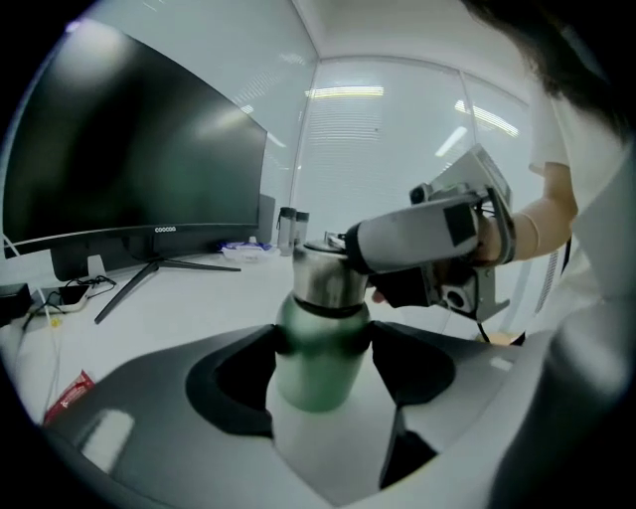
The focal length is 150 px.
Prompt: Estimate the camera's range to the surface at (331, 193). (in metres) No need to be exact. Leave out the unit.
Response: 0.88

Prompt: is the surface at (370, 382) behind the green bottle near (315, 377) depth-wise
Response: Yes

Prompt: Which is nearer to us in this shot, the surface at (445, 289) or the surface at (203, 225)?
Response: surface at (445, 289)

